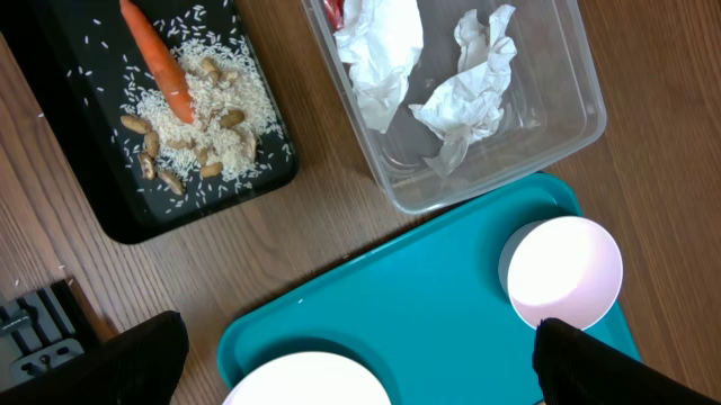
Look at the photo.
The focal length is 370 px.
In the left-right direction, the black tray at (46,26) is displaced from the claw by 11.3 inches left.
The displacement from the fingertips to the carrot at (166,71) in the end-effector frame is 6.8 inches left, 1.4 inches up and 10.5 inches forward.
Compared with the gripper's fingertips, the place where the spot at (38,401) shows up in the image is lower.
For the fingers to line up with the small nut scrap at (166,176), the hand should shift 7.4 inches left.
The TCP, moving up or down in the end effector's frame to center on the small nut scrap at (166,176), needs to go 2.3 inches down.
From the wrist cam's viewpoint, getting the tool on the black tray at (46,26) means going up.
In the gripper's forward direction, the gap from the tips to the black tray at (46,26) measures 11.6 inches.
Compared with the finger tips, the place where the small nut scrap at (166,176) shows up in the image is higher.
